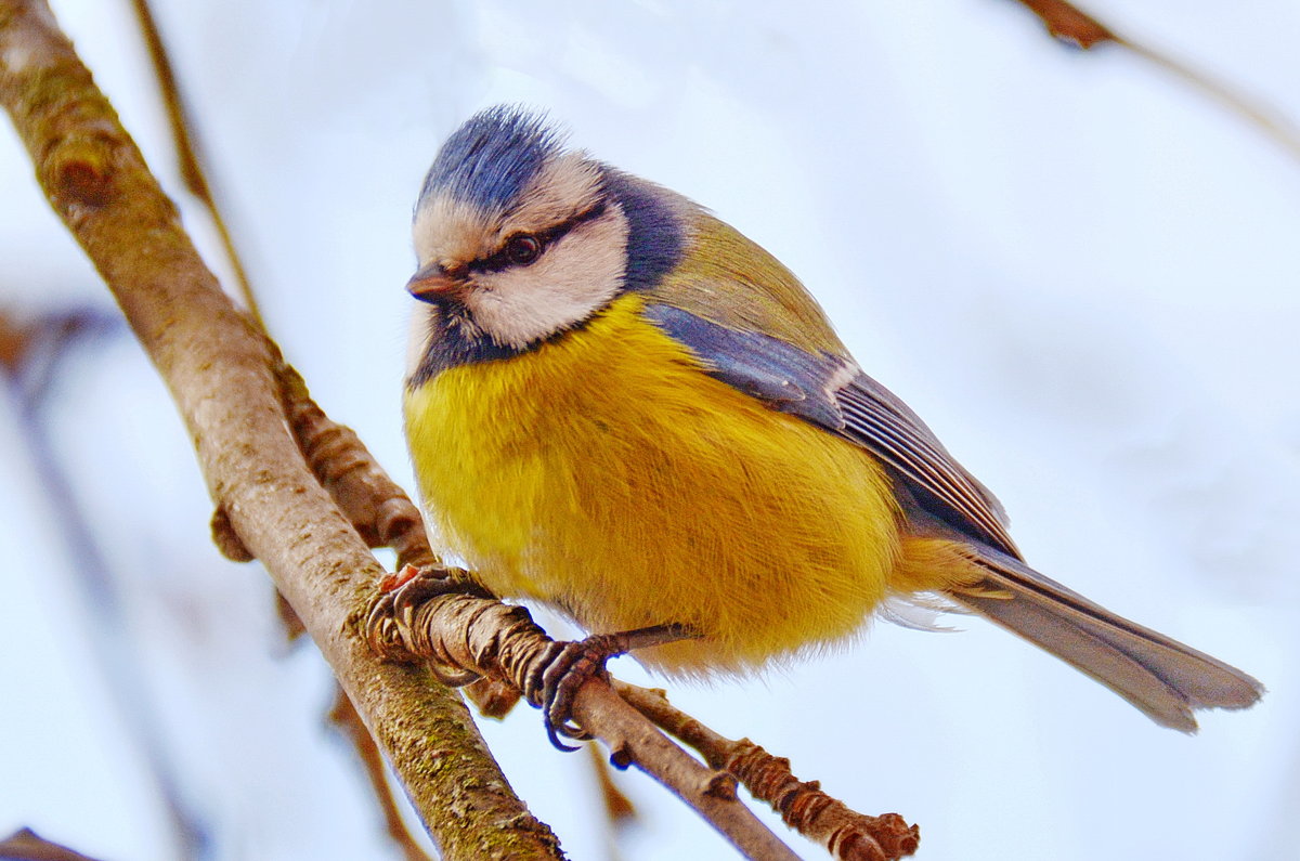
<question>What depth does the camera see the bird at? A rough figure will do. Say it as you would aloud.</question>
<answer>Two hundred millimetres</answer>
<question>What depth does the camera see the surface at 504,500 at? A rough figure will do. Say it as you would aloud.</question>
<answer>One hundred ninety-four millimetres</answer>
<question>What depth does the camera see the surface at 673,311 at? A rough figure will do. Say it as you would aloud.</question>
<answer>Two hundred twelve millimetres</answer>
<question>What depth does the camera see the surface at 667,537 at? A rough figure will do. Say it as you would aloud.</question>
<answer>One hundred ninety-six millimetres</answer>
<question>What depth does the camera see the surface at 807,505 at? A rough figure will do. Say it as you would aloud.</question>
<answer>Two hundred five millimetres</answer>
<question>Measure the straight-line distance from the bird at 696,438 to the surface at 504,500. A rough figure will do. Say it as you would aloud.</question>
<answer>Twenty-three millimetres</answer>
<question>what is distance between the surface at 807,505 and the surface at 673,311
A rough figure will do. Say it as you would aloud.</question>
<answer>Twenty-eight millimetres</answer>
